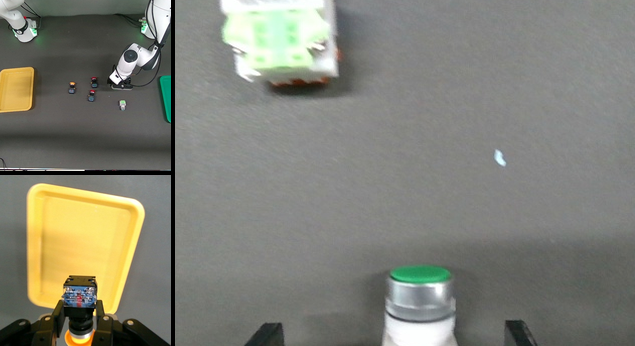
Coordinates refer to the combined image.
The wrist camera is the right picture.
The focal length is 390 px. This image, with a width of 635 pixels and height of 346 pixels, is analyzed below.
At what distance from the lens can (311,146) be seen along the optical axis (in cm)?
17.7

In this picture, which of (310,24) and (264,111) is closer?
(310,24)

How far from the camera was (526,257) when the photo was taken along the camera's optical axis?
7.00 inches

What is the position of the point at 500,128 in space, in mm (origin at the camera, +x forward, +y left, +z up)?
(178, -44, 20)

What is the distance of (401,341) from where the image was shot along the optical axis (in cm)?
14.8

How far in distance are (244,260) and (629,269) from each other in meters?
0.180

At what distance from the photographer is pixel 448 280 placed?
15.7 centimetres

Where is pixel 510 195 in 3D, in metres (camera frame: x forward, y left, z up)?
(0.178, -0.049, -0.010)

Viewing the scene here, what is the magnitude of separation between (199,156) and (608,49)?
0.626ft

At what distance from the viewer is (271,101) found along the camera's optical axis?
0.177m

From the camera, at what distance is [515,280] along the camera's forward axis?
178mm

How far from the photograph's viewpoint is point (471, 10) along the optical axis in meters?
0.178

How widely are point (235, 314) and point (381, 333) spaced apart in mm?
67

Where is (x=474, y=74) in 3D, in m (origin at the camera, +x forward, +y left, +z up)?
(0.178, -0.031, 0.044)

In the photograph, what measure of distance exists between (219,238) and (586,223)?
6.63 inches

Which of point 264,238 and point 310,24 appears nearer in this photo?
point 310,24

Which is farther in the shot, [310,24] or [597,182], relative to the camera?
[597,182]

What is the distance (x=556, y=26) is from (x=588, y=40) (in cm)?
1.6

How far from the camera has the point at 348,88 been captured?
0.177 metres

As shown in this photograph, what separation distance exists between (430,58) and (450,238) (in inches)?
3.20

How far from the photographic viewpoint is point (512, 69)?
0.586 feet
